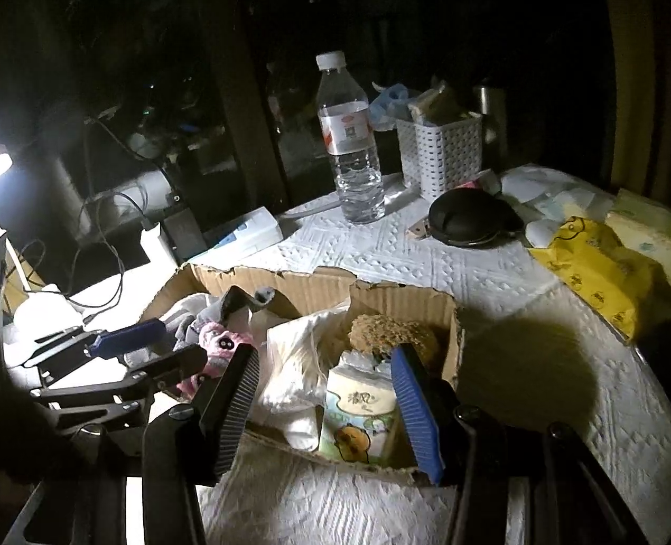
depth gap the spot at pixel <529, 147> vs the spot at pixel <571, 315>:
238 millimetres
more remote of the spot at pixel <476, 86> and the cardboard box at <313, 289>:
the spot at pixel <476, 86>
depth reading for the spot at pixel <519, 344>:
246 millimetres
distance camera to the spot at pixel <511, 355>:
241 millimetres
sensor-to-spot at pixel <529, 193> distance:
360 millimetres
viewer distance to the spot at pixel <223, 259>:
410 millimetres
